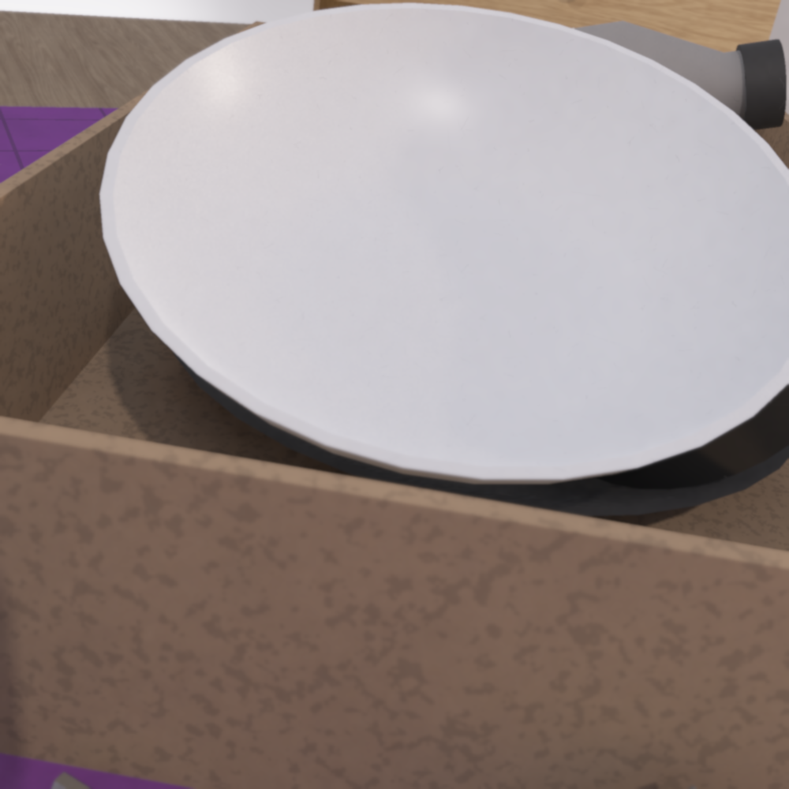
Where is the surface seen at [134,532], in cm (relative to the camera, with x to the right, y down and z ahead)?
(-4.2, 2.2, 15.6)

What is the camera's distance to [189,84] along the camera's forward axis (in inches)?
10.42

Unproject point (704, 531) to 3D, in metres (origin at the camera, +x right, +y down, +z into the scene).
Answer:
(0.089, 0.039, 0.276)

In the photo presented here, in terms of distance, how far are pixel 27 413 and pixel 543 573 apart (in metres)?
0.176

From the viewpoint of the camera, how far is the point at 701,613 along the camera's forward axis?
0.497 ft

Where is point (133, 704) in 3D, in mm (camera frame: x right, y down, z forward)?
(-48, 57, 176)

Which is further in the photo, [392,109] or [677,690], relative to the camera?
[392,109]

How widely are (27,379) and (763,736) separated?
8.03 inches

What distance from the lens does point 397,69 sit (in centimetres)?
30.1

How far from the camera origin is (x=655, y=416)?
0.228m

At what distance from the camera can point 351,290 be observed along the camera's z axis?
266mm

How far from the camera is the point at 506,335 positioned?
0.855 feet

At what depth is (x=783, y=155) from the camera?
43.5cm

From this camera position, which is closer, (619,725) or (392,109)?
(619,725)

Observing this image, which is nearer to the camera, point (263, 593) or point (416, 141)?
point (263, 593)

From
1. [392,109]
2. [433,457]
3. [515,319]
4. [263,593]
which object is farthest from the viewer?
[392,109]

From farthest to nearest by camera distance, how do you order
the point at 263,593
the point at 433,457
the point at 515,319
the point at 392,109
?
the point at 392,109 → the point at 515,319 → the point at 433,457 → the point at 263,593

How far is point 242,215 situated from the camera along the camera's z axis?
0.270 meters

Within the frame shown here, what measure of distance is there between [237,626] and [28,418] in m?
0.137

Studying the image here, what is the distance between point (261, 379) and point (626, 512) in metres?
0.094

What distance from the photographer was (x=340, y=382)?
24.4 cm

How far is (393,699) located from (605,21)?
1.372 m

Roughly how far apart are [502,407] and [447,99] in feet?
0.375
